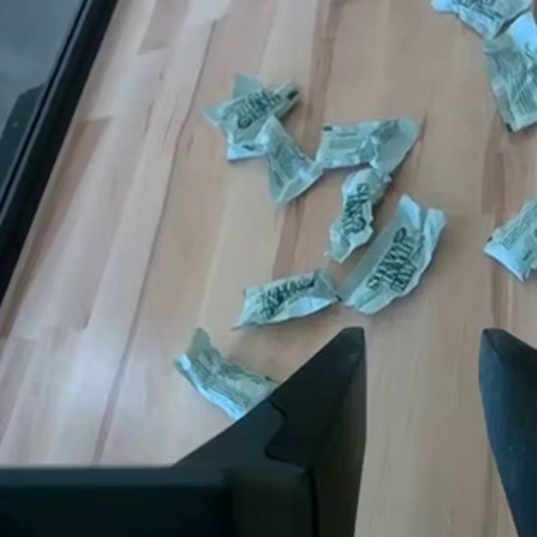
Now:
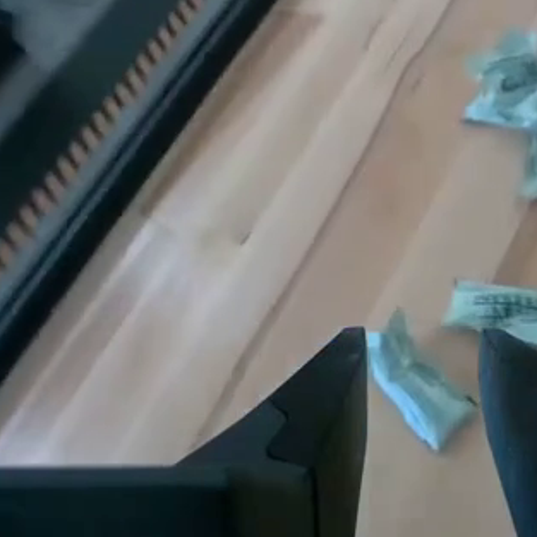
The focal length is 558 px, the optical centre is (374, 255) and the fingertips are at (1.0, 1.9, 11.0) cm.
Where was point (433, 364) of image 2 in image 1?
[238, 362]
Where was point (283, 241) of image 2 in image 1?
[116, 310]
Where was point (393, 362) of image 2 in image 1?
[205, 374]
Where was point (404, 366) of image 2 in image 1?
[214, 373]
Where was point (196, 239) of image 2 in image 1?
[50, 337]
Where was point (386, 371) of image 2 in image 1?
[201, 382]
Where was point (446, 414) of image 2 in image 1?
[253, 398]
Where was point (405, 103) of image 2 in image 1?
[184, 161]
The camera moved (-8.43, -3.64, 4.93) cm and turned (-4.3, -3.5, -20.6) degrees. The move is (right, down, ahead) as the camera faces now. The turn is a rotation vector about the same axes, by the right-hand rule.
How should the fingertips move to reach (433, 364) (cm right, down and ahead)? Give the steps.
Same point in image 1: (238, 362)
Lens distortion: small
Corrected for the turn = (238, 362) rotated by (4.3, 3.5, 20.6) degrees = (253, 272)
Disparity in x = 253 - 433 = -180 px
Pixels from centre = 253 - 374 = -121 px
Depth = (focal length · move right - pixels from centre · move ahead) / disparity = (558 · (-8.43) - (-121) · 4.93) / (-180) = (-4703.94 - (-596.53)) / (-180) = -4107.41 / (-180) = 22.8 cm
Right of the camera = (x - centre x) · depth / focal length = (433 - 374) · 22.8 / 558 = 2.4 cm
Down from the camera = (y - centre y) · depth / focal length = (364 - 255) · 22.8 / 558 = 4.5 cm
From the fingertips = (right, down, depth) - fingertips = (2.4, 4.5, 22.8) - (1.0, 1.9, 11.0) = (1.4, 2.6, 11.8) cm
Between the fingers? no
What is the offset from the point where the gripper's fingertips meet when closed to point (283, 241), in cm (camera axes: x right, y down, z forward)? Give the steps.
Same point in image 1: (116, 310)
Lens distortion: small
Corrected for the turn = (116, 310) rotated by (4.3, 3.5, 20.6) degrees = (160, 182)
Disparity in x = 160 - 283 = -123 px
Pixels from centre = 160 - 374 = -214 px
Depth = (focal length · move right - pixels from centre · move ahead) / disparity = (558 · (-8.43) - (-214) · 4.93) / (-123) = (-4703.94 - (-1055.02)) / (-123) = -3648.92 / (-123) = 29.7 cm
Right of the camera = (x - centre x) · depth / focal length = (283 - 374) · 29.7 / 558 = -4.8 cm
Down from the camera = (y - centre y) · depth / focal length = (241 - 255) · 29.7 / 558 = -0.7 cm
From the fingertips = (right, down, depth) - fingertips = (-4.8, -0.7, 29.7) - (1.0, 1.9, 11.0) = (-5.8, -2.6, 18.7) cm
Between the fingers? no
